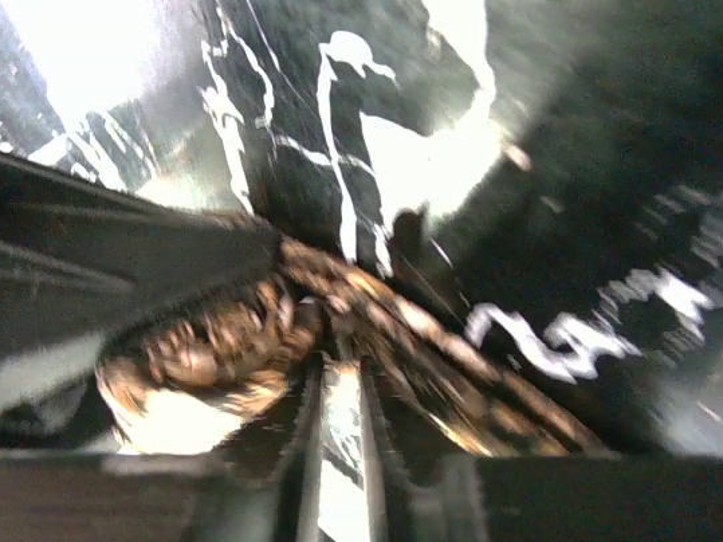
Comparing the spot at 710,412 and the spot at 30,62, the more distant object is the spot at 30,62.
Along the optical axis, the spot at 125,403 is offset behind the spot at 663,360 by 4.3 centimeters.
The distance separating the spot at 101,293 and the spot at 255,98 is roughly 5.3 centimeters.
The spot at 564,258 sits 7.8 centimeters from the camera.
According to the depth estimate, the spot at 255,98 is 10.2 centimeters from the camera.
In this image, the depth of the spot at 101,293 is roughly 11.2 centimeters.
